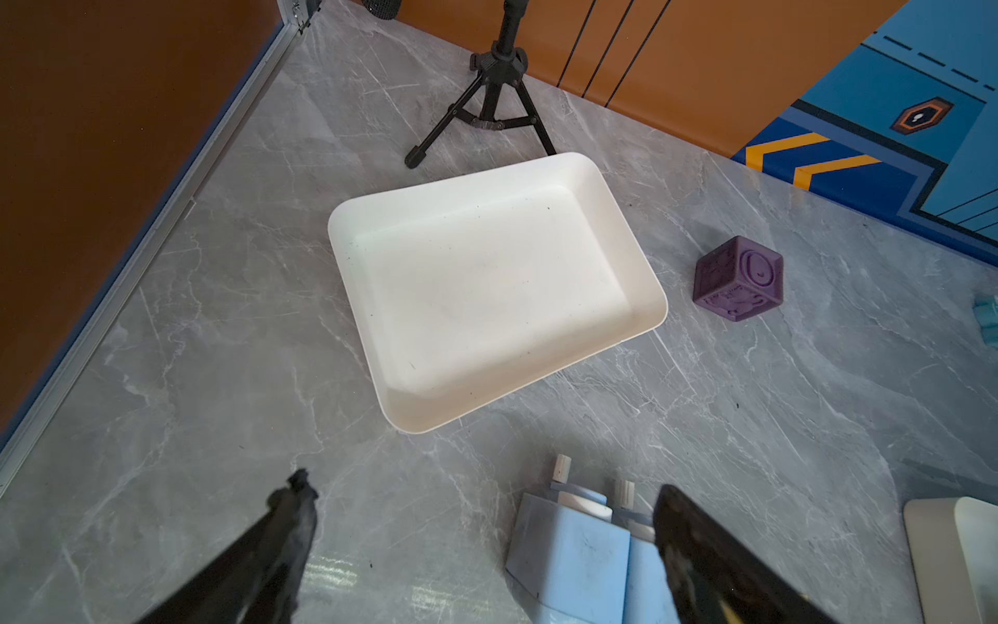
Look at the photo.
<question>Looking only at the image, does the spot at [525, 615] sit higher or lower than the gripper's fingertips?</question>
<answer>Lower.</answer>
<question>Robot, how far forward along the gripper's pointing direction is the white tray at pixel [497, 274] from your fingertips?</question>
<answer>25.9 centimeters.</answer>
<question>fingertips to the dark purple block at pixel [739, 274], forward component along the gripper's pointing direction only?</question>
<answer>26.0 centimeters.</answer>
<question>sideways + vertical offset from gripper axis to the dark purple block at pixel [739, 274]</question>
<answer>24.9 centimeters to the right and 4.1 centimeters down.</answer>
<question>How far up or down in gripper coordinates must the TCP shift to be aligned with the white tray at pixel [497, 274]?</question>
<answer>4.0 centimeters down.</answer>
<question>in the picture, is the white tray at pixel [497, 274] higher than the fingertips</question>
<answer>Yes.</answer>
